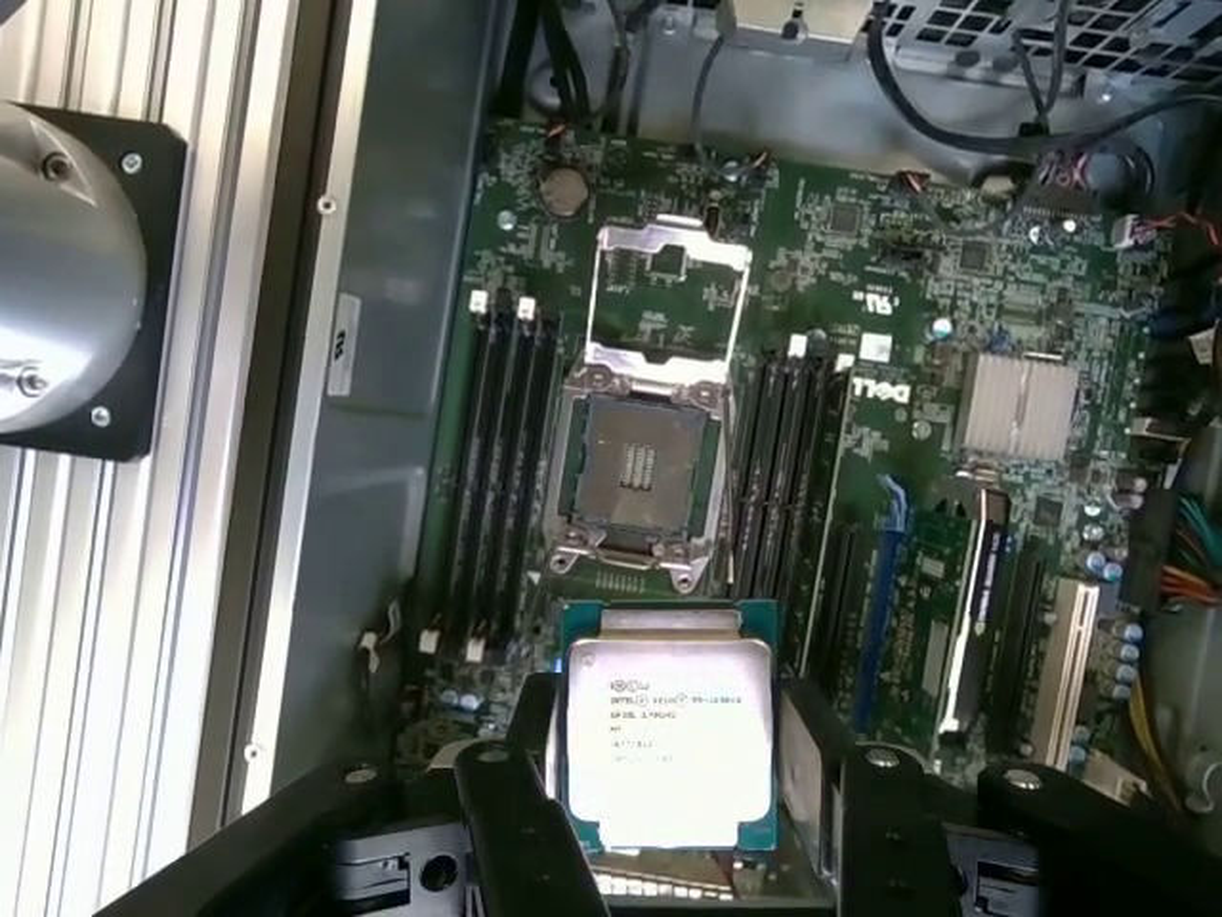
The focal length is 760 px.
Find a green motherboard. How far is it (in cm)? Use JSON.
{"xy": [888, 319], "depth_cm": 32.9}
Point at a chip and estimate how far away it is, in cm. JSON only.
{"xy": [846, 214], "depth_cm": 32.8}
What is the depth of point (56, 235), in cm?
30.5
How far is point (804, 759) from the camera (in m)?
0.130
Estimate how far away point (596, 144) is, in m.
0.329
